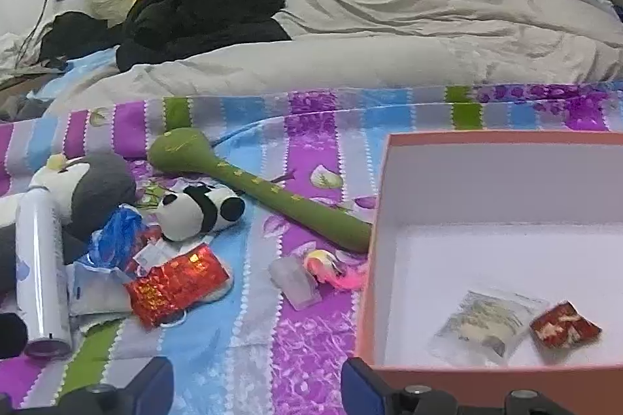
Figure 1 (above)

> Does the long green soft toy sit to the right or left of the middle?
left
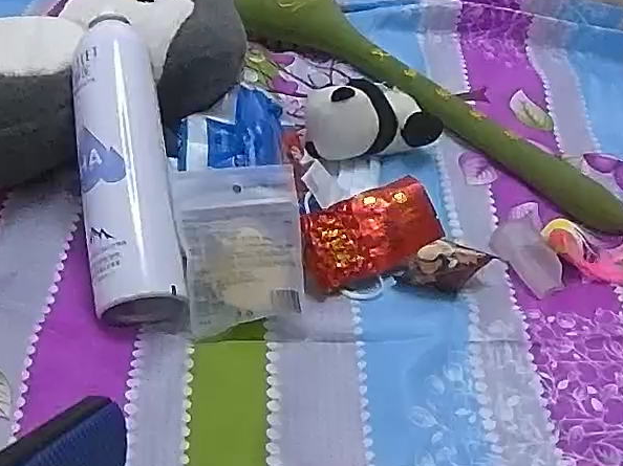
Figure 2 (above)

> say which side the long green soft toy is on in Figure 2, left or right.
right
